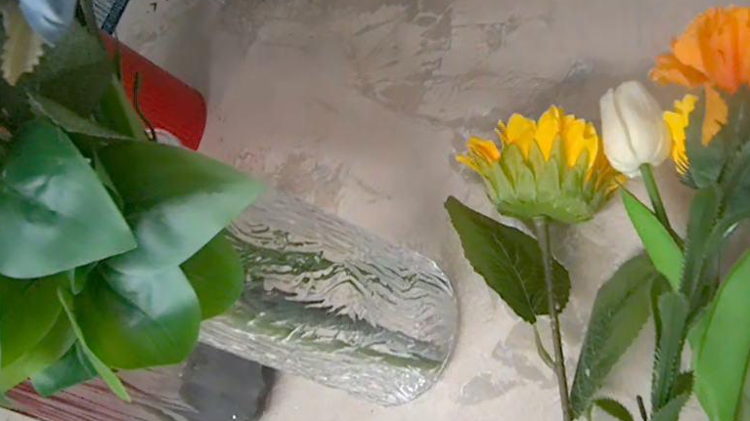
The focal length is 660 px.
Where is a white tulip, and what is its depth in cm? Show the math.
Position in the image: (638, 144)
Endpoints: (612, 89), (650, 165)
Apparent size = sqrt((650 - 612)^2 + (165 - 89)^2) = 85 px
True size: about 4.0 cm
Depth = focal length * true size / apparent size = 660 * 4.0 / 85 = 31.1 cm
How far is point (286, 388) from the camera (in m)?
0.432
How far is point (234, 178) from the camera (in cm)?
21.6
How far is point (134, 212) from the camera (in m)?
0.216
